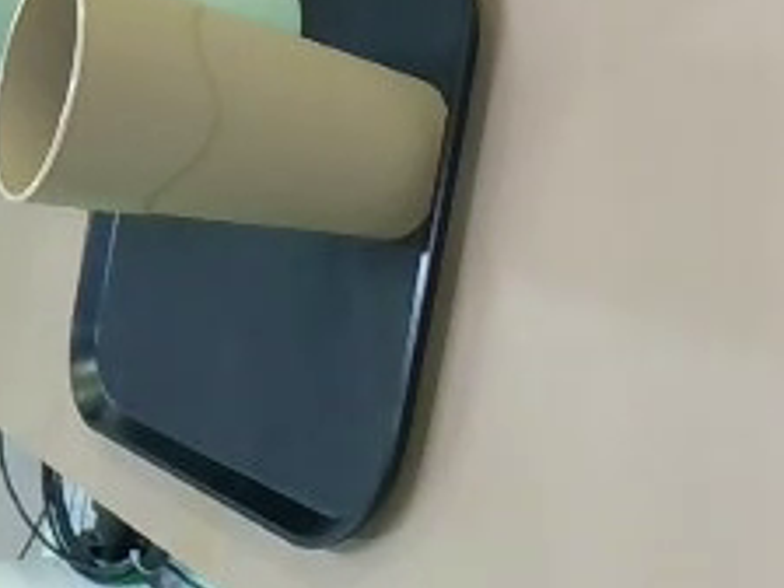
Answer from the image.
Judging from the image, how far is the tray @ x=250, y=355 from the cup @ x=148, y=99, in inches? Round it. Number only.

8

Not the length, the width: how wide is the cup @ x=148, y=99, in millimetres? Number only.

71

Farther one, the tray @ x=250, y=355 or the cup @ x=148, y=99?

tray

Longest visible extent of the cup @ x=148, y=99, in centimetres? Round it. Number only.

17

